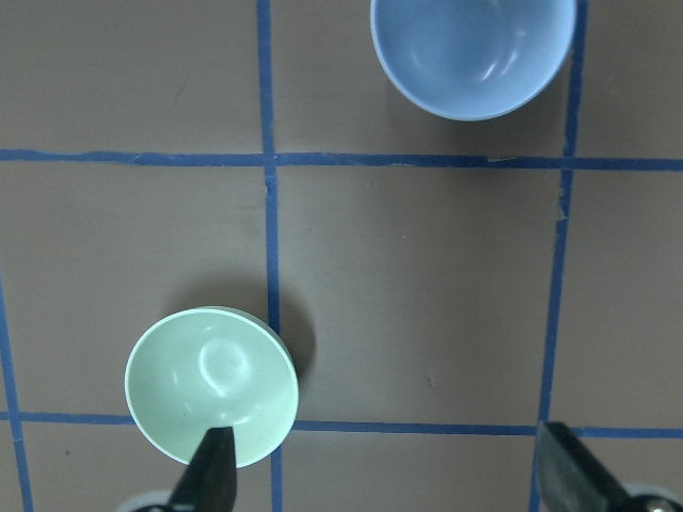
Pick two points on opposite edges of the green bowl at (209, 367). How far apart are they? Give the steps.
True size ≈ 13.4 cm
Edge pixels: (125, 386), (297, 386)
Apparent size = 297 - 125 = 172 px
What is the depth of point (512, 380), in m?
0.44
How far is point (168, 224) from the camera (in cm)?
41.7
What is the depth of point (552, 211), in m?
0.41
